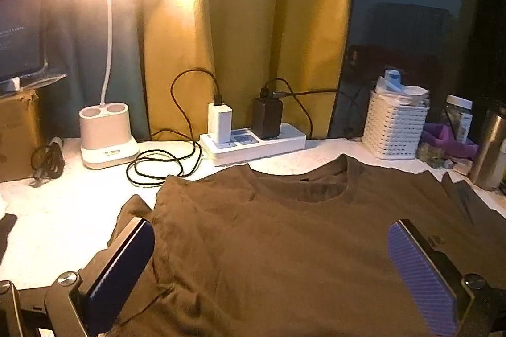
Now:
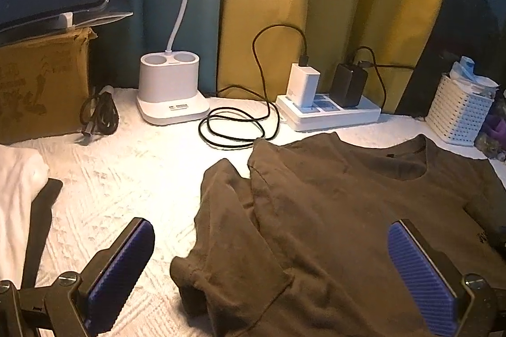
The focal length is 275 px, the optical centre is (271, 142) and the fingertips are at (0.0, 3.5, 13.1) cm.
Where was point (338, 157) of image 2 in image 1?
[246, 186]
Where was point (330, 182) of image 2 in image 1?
[231, 210]
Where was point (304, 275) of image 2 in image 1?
[180, 289]
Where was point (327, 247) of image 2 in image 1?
[214, 266]
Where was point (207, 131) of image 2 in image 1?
[134, 172]
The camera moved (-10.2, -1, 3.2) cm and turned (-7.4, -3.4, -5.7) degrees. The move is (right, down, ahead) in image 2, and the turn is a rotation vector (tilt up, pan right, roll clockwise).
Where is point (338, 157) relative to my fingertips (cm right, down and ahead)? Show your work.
Match in image 1: (246, 186)
Lens distortion: small
Corrected for the turn = (246, 186) rotated by (7.4, 3.4, 5.7) degrees = (260, 148)
Disparity in x = 260 - 338 = -78 px
Pixels from centre = 260 - 271 = -11 px
Depth = (focal length × move right - pixels from centre × move ahead) / disparity = (275 × (-10.2) - (-11) × 3.2) / (-78) = (-2805 - (-35.2)) / (-78) = -2769.8 / (-78) = 35.5 cm
Right of the camera ≈ 8.8 cm
Down from the camera ≈ 1.9 cm
From the fingertips = (right, down, depth) - fingertips = (8.8, 1.9, 35.5) - (0.0, 3.5, 13.1) = (8.8, -1.6, 22.4) cm
Would closing now pinch that exact spot? no
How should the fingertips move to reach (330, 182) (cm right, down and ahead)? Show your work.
Match in image 1: (231, 210)
Lens distortion: small
Corrected for the turn = (231, 210) rotated by (7.4, 3.4, 5.7) degrees = (244, 170)
Disparity in x = 244 - 330 = -86 px
Pixels from centre = 244 - 271 = -27 px
Depth = (focal length × move right - pixels from centre × move ahead) / disparity = (275 × (-10.2) - (-27) × 3.2) / (-86) = (-2805 - (-86.4)) / (-86) = -2718.6 / (-86) = 31.6 cm
Right of the camera ≈ 6.9 cm
Down from the camera ≈ 4.7 cm
From the fingertips = (right, down, depth) - fingertips = (6.9, 4.7, 31.6) - (0.0, 3.5, 13.1) = (6.9, 1.2, 18.5) cm
Would closing now pinch that exact spot? no
